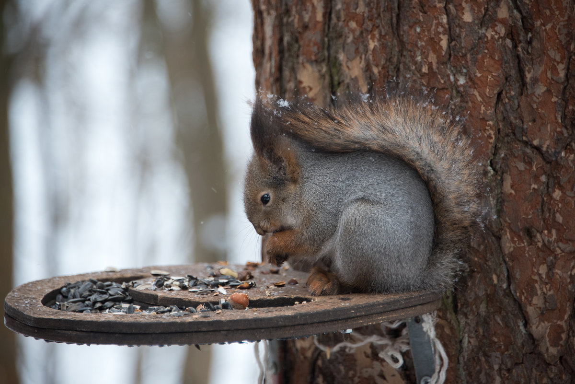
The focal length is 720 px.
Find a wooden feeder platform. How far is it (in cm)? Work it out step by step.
Pixel: (204, 329)
Endpoints: (7, 315), (439, 305)
Span in pixels = sqrt((439 - 7)**2 + (315 - 305)**2) = 432 px
Actual span ~ 30.9 cm
Distance = focal length * actual span / span in pixels = 720 * 30.9 / 432 = 51.5 cm
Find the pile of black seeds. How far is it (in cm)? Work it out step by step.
Pixel: (118, 301)
Endpoints: (56, 296), (232, 308)
Span in pixels = sqrt((232 - 56)**2 + (308 - 296)**2) = 176 px
Actual span ~ 14.9 cm
Distance = focal length * actual span / span in pixels = 720 * 14.9 / 176 = 61.0 cm
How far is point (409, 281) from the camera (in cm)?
60.7
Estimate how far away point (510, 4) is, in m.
0.639
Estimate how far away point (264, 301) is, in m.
0.581
